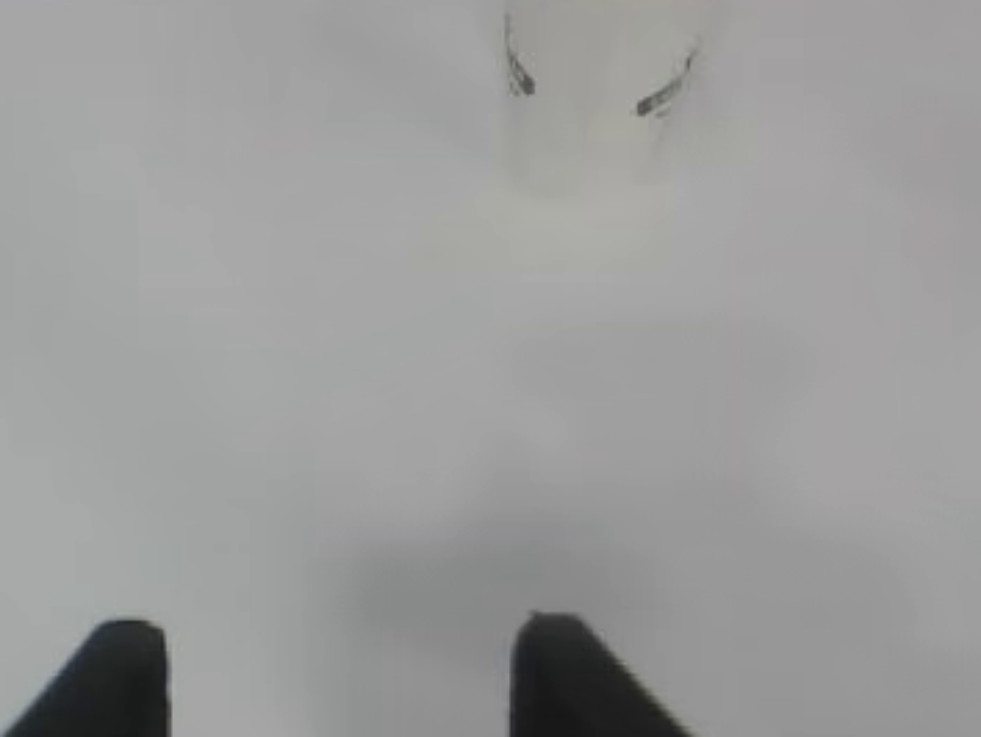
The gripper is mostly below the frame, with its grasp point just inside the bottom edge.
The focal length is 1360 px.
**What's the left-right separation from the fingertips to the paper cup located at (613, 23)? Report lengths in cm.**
right 8.5

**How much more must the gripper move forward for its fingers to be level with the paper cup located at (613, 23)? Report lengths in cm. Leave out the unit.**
33.2

